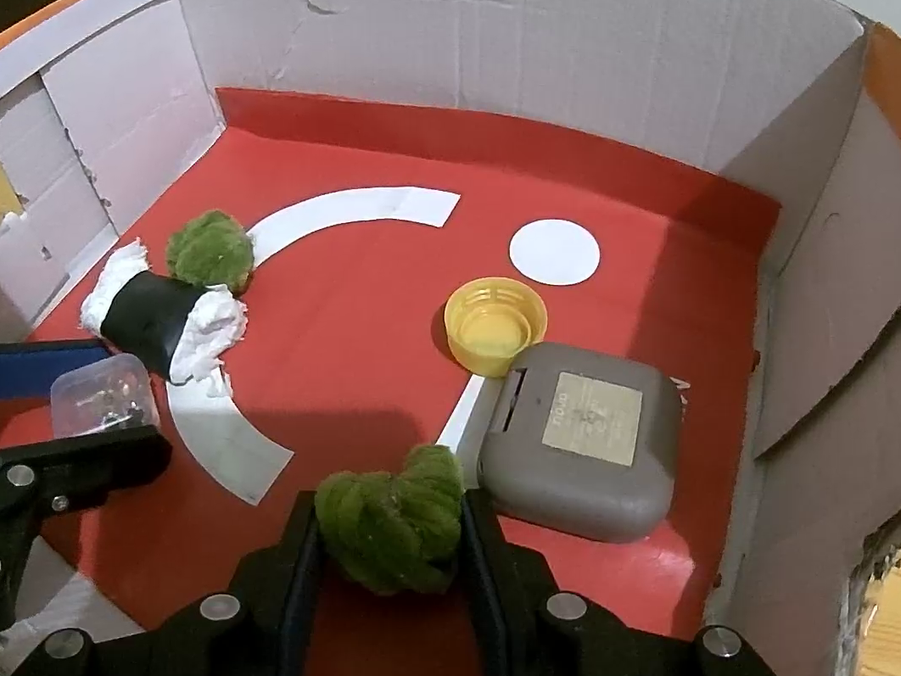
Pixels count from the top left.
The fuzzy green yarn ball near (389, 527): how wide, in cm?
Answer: 2.9 cm.
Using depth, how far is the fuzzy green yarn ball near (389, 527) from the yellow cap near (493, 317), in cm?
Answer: 8.0 cm.
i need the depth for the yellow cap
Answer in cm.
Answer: 15.7 cm.
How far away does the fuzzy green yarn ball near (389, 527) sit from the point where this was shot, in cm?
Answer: 10.2 cm.
